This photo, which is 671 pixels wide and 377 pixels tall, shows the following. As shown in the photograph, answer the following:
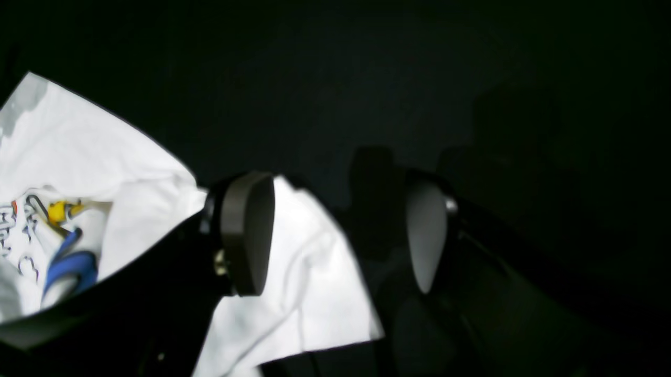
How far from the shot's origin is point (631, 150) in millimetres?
172

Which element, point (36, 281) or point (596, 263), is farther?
point (36, 281)

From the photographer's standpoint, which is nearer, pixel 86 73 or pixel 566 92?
pixel 566 92

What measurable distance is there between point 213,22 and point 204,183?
14.4 cm

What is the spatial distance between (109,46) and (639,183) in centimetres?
44.6

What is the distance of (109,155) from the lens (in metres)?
0.271

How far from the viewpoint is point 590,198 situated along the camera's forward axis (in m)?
0.175

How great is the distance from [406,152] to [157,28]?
26.1 centimetres

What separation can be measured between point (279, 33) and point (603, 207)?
0.856 feet

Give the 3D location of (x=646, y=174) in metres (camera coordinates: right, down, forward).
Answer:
(0.185, -0.009, 0.169)

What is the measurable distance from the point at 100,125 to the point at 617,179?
1.372ft

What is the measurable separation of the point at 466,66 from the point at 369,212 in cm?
12.3

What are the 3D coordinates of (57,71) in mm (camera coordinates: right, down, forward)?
(-296, -125, 300)

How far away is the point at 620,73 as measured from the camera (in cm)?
17.8

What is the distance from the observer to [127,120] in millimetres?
268

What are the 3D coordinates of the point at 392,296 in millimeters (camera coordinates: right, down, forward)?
(39, 74, 197)

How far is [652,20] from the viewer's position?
0.579 feet

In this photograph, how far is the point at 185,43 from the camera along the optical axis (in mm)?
259

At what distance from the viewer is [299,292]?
212 millimetres

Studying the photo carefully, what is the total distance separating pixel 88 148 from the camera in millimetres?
278
